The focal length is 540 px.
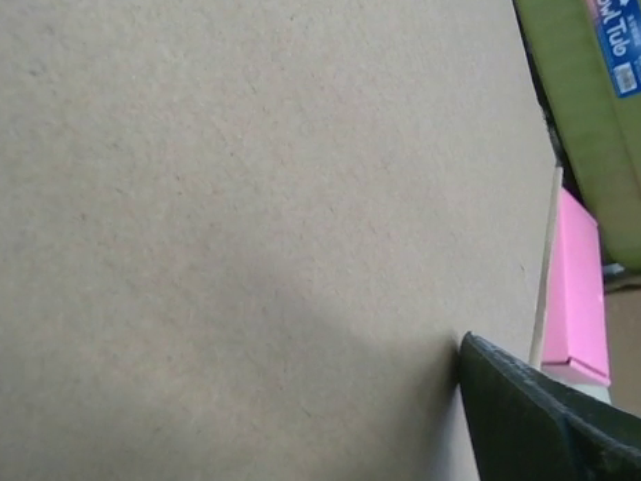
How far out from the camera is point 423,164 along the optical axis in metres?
0.172

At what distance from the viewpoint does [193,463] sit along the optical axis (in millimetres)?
86

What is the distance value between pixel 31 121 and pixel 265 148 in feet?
0.158

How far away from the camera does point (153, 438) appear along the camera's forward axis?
81mm

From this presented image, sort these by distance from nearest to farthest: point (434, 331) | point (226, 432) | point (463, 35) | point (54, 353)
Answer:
point (54, 353), point (226, 432), point (434, 331), point (463, 35)

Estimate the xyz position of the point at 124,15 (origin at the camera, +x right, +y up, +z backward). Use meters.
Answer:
(-0.033, 0.037, -0.093)

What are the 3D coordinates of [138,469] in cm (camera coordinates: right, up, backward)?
(-2.7, -3.4, -7.8)

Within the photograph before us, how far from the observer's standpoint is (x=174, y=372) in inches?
3.44

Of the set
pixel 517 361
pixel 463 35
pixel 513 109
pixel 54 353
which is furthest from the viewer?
pixel 513 109

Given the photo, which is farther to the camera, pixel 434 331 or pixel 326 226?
pixel 434 331

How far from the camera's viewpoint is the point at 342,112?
14.1cm

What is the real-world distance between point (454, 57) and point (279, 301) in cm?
13.8

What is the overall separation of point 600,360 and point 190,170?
14.59 inches

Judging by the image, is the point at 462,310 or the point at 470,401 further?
the point at 462,310

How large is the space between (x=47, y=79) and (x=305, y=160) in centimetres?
5.8

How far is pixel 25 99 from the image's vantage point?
7.8cm

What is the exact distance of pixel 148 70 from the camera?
9.5 centimetres

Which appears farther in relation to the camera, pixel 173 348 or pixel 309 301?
pixel 309 301

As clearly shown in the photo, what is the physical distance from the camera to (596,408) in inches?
3.56

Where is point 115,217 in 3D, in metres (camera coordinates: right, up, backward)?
(-0.032, 0.004, -0.085)

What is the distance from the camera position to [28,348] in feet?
0.232

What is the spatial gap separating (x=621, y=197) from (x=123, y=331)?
0.424 metres

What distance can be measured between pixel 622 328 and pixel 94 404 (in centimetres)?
46.0
